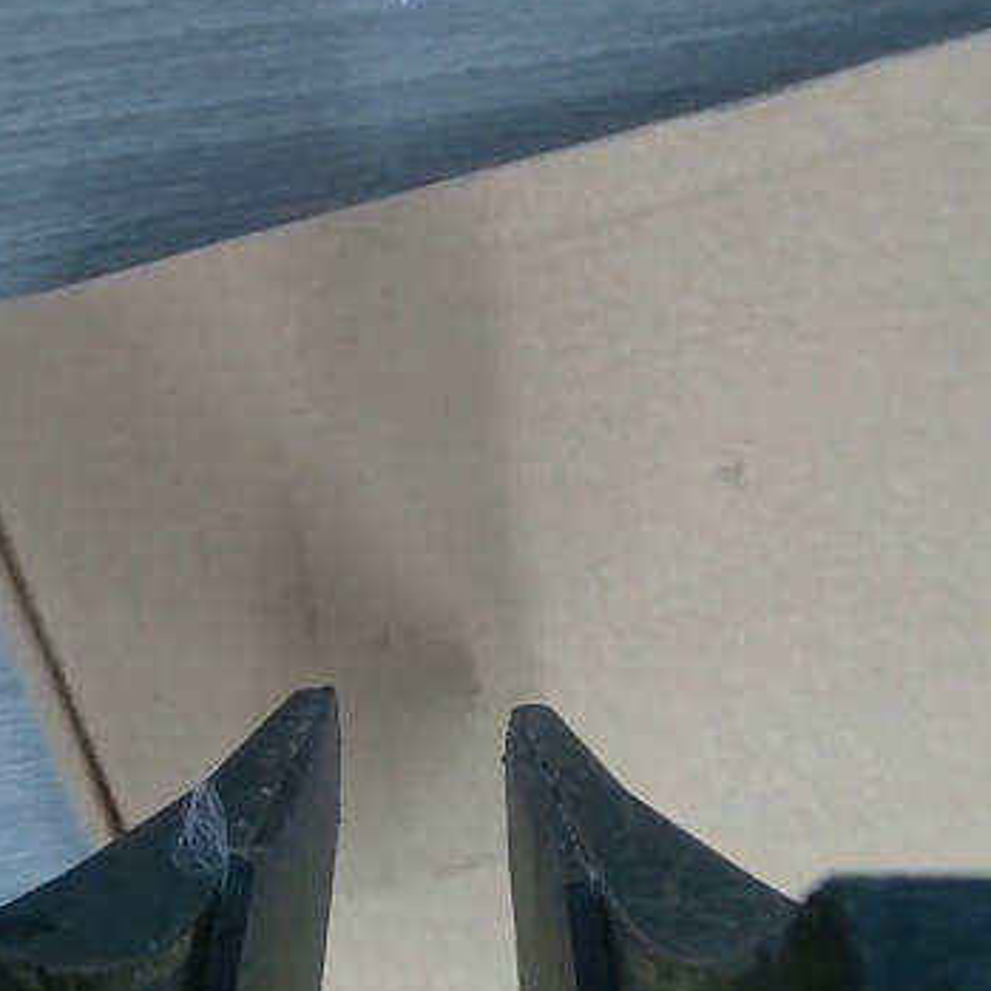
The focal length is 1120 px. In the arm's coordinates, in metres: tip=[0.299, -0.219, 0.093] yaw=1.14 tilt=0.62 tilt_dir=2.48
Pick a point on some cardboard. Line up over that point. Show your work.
Cardboard: pixel (853, 435)
Where the gripper would land: (351, 561)
Offset right in the picture: about 0.080 m
Offset up in the picture: about 0.030 m
Picture right, in the arm's axes = (cos(yaw), sin(yaw)) = (cos(1.14), sin(1.14)) = (0.418, 0.909)
Picture up, in the arm's axes = (-sin(yaw), cos(yaw)) = (-0.909, 0.418)
Move = offset right * picture right + offset up * picture up = 0.080 * (0.418, 0.909) + 0.030 * (-0.909, 0.418) = (0.006, 0.085) m
New position = tip + move = (0.299, -0.219) + (0.006, 0.085) = (0.305, -0.134) m
Distance to move = sqrt(0.006^2 + 0.085^2) = 0.085 m
Already lined up (within 0.02 m)? 0.085 >= 0.02, so no
